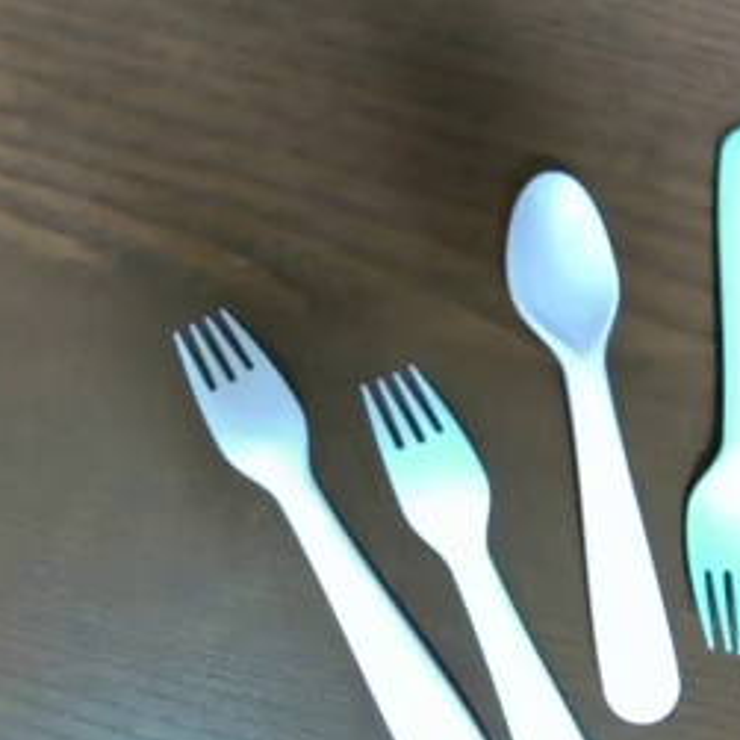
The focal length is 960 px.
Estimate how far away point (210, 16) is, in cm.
30.3
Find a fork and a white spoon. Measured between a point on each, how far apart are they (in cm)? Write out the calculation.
Fork: pixel (440, 487), depth ≈ 27.7 cm
White spoon: pixel (567, 284), depth ≈ 28.9 cm
Difference in the image plane ≈ 7.3 cm
Depth difference = 28.9 - 27.7 = 1.2 cm
Distance = √(difference in the image plane² + depth difference²) = √(7.3² + 1.2²) = 7.4 cm
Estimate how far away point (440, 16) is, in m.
0.304
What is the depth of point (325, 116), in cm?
29.8
